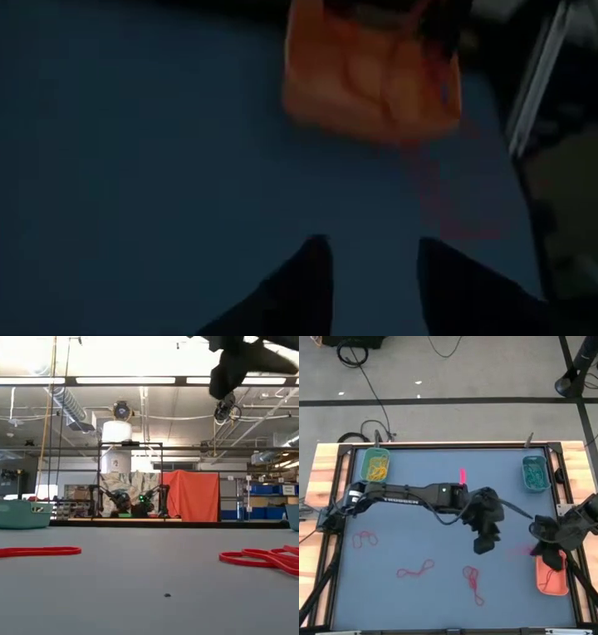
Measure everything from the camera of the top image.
Measured along the approach axis, the fingertips are short of the orange-red basket at (371, 70) by 0.32 meters.
